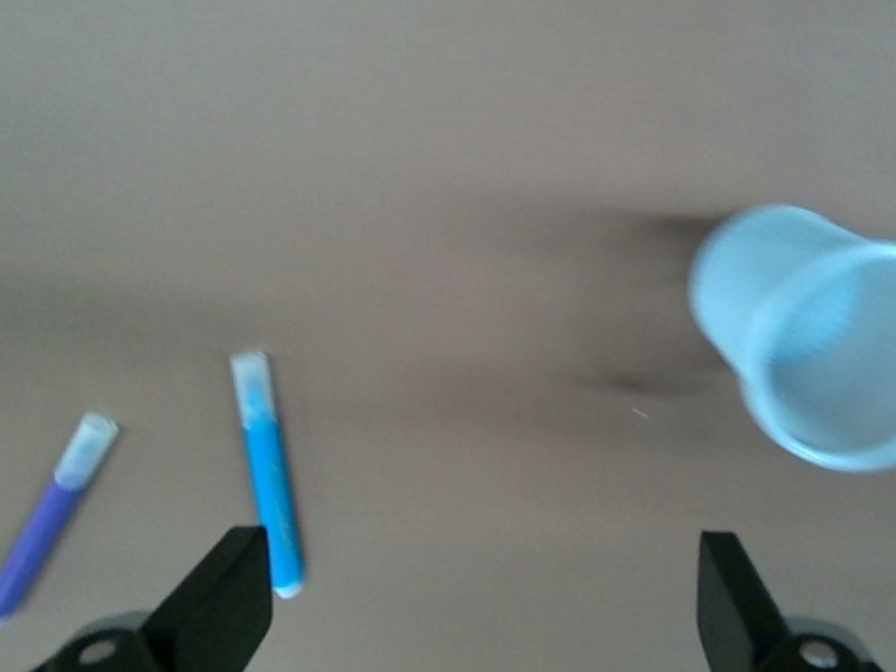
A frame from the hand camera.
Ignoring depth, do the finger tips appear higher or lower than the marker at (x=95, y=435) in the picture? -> lower
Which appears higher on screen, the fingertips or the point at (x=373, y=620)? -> the fingertips
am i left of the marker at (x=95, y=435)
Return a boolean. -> false
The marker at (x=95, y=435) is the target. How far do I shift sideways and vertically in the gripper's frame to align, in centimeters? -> left by 20.5 cm / down by 3.7 cm
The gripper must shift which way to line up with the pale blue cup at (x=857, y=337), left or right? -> right
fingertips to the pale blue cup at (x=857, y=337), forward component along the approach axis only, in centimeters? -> 18.1 cm
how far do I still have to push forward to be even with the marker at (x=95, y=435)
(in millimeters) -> 188 mm
